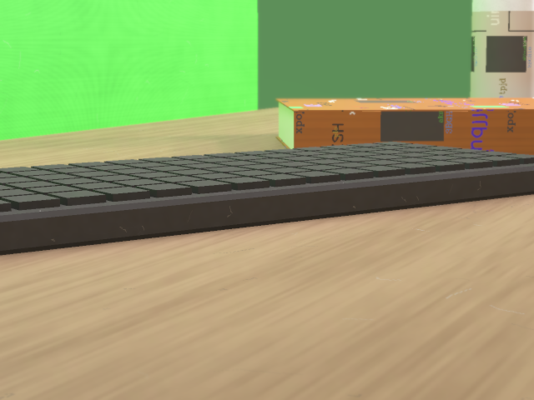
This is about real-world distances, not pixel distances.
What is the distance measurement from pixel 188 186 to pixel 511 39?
53.3 cm

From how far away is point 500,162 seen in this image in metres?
0.568

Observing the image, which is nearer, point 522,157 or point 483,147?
point 522,157

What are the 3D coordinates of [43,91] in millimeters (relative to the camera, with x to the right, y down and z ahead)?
(-197, -96, 1045)

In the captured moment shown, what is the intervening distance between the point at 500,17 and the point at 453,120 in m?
0.207

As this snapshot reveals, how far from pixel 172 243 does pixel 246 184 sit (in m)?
0.057

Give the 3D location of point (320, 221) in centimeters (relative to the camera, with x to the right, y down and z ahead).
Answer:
(2.2, 0.9, 48.8)

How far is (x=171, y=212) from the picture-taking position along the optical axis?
44.8 cm

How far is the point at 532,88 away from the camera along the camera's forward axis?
947 millimetres

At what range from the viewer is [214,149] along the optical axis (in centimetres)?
81.4

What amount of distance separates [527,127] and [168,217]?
1.271 feet

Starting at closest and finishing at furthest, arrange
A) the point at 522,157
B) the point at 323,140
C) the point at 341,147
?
the point at 522,157 < the point at 341,147 < the point at 323,140

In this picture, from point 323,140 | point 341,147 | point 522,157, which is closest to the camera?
point 522,157

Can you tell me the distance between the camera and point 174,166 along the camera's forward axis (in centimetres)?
54.2

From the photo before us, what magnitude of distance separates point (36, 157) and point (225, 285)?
1.405ft

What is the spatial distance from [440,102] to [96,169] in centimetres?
39.1

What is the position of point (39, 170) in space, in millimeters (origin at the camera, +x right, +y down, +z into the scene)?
(-101, -13, 525)

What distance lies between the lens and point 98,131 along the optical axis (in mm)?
982

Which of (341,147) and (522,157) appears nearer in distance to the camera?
(522,157)

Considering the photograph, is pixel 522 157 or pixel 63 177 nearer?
pixel 63 177

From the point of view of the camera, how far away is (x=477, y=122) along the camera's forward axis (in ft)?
2.519

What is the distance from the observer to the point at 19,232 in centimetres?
41.2

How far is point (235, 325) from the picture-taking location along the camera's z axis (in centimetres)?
30.9
